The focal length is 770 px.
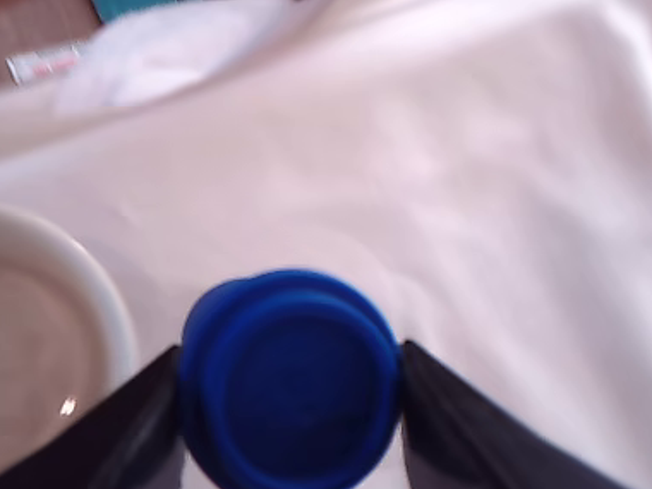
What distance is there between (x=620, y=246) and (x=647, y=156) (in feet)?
0.125

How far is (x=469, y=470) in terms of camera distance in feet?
0.315

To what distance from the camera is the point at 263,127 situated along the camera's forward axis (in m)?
0.279

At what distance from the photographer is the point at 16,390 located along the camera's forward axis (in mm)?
241

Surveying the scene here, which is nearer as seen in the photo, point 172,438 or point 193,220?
point 172,438

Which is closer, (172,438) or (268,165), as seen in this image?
(172,438)

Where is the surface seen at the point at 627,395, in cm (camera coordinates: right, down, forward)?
(11.5, 5.8, 31.8)

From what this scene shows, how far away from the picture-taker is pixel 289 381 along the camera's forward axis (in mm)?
113

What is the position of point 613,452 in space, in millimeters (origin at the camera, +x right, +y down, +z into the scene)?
(108, 78, 315)

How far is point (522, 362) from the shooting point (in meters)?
0.306

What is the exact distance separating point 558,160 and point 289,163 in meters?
0.108

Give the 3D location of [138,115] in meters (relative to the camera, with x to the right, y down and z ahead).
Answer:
(-0.066, -0.045, 0.265)

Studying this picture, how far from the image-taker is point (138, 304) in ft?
0.861

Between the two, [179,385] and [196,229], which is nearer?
[179,385]

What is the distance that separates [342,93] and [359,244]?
5.7 cm

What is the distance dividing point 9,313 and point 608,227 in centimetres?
22.5

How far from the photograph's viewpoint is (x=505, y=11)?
1.013 feet

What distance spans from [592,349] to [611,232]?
0.046 metres

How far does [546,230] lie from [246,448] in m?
0.221

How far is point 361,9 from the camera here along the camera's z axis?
0.300m

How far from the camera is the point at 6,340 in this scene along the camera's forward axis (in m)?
0.241
